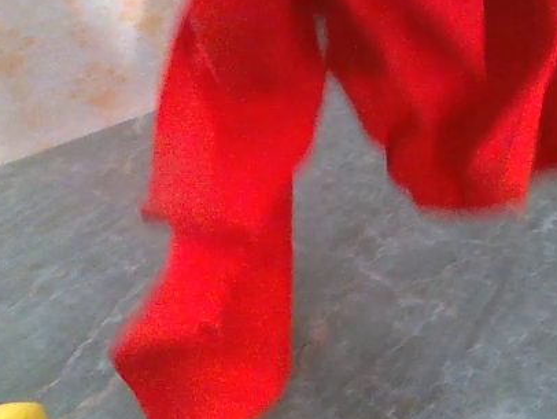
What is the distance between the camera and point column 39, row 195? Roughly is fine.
The depth is 49 centimetres.
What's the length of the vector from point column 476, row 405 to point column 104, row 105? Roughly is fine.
Somewhere around 46 centimetres.
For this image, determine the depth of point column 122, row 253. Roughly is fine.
I'd say 42 centimetres.
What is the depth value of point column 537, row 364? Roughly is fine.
Looks like 31 centimetres.
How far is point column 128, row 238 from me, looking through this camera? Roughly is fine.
It's roughly 43 centimetres from the lens.
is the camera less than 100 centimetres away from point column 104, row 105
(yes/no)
yes
